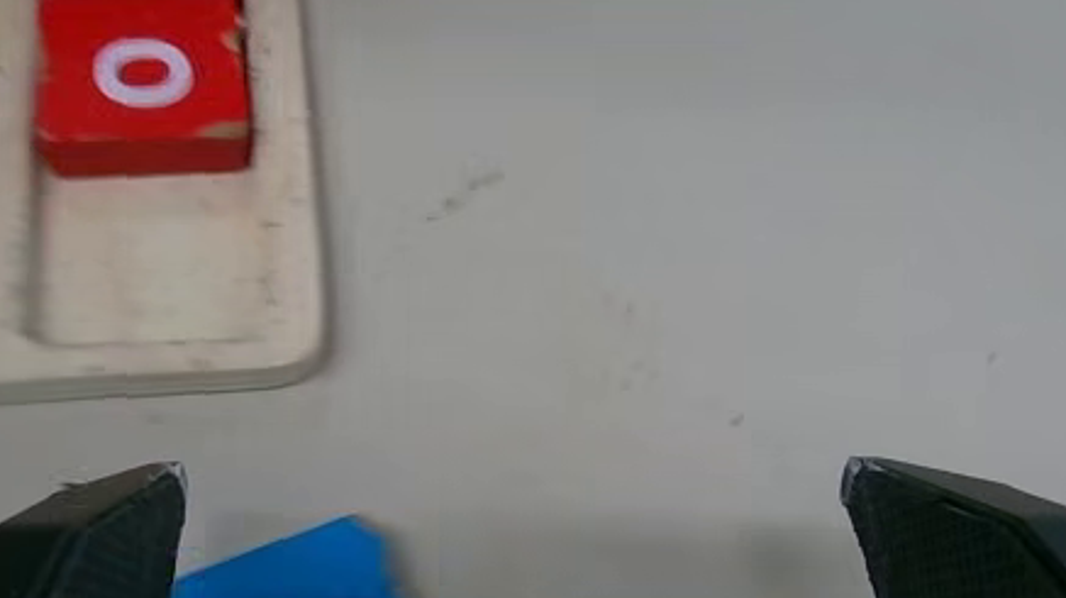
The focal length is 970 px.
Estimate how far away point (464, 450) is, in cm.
13.5
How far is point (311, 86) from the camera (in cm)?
15.9
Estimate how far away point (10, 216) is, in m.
0.14
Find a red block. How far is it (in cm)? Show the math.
Pixel: (142, 86)
Edges: (37, 84), (247, 84)
Size in pixels = 247 - 37 = 210 px
True size: about 3.1 cm
Depth = focal length * true size / size in pixels = 970 * 3.1 / 210 = 14.3 cm
